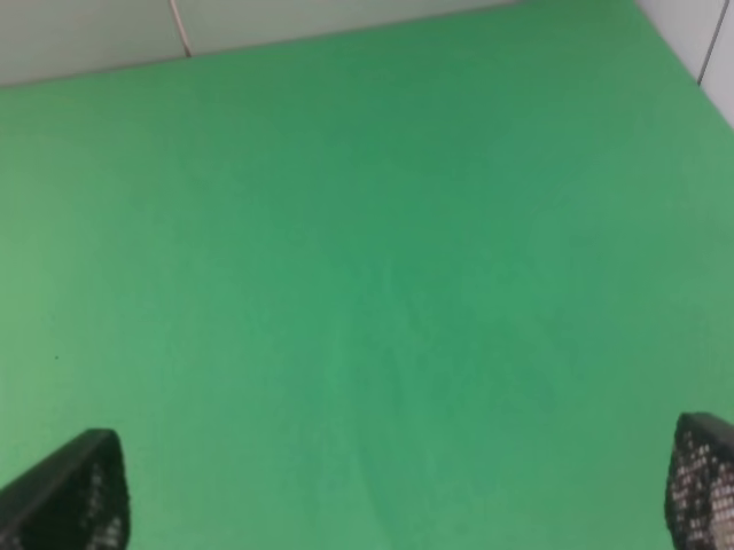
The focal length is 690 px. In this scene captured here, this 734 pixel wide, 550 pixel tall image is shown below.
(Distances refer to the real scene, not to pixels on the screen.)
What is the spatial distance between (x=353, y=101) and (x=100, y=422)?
0.335m

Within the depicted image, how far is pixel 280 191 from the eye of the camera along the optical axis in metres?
0.526

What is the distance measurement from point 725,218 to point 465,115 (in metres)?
0.210

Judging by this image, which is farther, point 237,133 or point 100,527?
point 237,133

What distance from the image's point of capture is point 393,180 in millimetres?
524

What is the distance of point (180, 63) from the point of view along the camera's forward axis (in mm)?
655

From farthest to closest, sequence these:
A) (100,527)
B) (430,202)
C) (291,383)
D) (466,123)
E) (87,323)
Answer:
(466,123) → (430,202) → (87,323) → (291,383) → (100,527)

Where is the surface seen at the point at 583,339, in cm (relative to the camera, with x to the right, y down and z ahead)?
(13.1, 3.6, 41.6)

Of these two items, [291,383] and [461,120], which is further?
[461,120]

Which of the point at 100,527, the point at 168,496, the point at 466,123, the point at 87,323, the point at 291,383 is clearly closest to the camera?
the point at 100,527

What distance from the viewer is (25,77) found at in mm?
653

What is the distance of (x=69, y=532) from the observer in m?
0.092

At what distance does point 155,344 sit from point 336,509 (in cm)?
16.3

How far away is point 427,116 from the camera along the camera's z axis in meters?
0.572

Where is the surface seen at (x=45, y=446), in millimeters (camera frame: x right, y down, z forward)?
(-183, 96, 400)

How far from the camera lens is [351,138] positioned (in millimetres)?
562

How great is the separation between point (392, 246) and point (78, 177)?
26.7 centimetres

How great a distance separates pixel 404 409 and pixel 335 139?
10.08 inches

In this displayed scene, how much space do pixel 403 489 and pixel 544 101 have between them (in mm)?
353

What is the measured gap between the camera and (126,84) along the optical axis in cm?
63.9

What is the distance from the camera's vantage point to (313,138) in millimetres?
566

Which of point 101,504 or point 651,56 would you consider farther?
point 651,56

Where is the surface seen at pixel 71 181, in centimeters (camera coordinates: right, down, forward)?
(-23.2, -7.8, 55.3)
